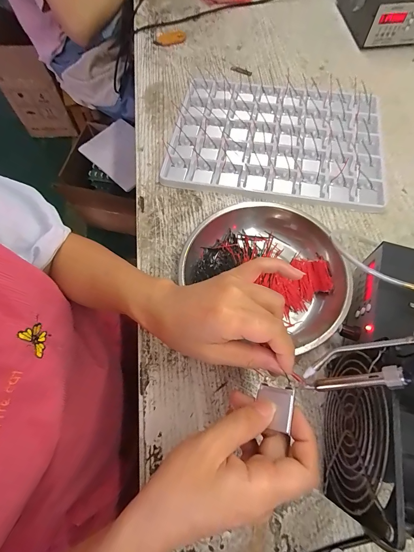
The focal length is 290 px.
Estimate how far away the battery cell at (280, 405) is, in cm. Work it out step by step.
Endpoints: (288, 386), (288, 436)
Physical size ≈ 3.7 cm
Apparent size = 436 - 386 = 50 px
Depth = focal length * physical size / apparent size = 290 * 3.7 / 50 = 21.5 cm
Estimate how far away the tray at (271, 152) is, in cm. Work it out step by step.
Endpoints: (173, 131), (382, 156)
Physical size ≈ 32.5 cm
Apparent size = sqrt((382 - 173)^2 + (156 - 131)^2) = 210 px
Depth = focal length * physical size / apparent size = 290 * 32.5 / 210 = 44.9 cm
